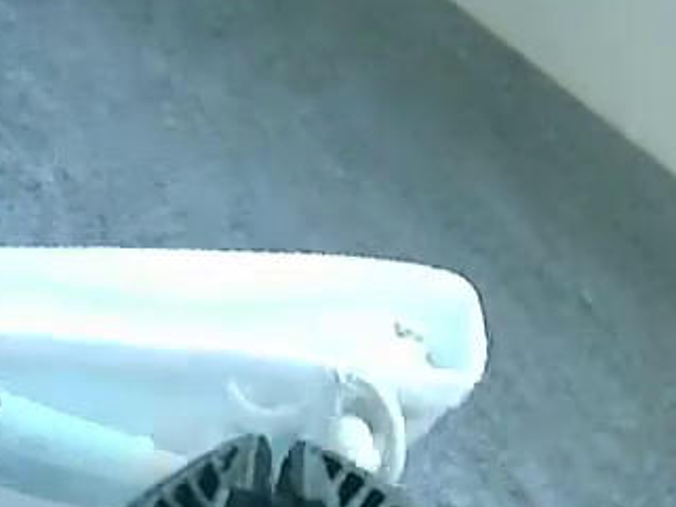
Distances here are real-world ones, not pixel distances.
A straight line from the spot at pixel [264, 102] to the spot at pixel [415, 478] would be 227 millimetres long.
Relative to the camera, the spot at pixel [415, 478] sits at a depth of 399 millimetres.
The pouch located at [131, 329] and the spot at pixel [346, 110] sit about 371 millimetres from each other.
Looking through the camera, the pouch located at [131, 329] is about 175 millimetres away.
